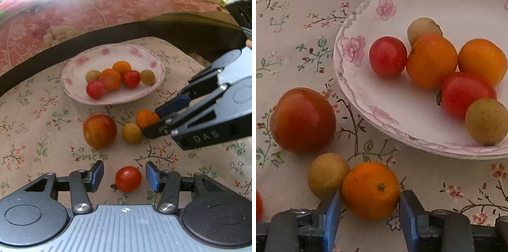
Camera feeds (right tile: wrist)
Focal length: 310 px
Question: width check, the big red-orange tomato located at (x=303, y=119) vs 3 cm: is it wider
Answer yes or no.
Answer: Yes

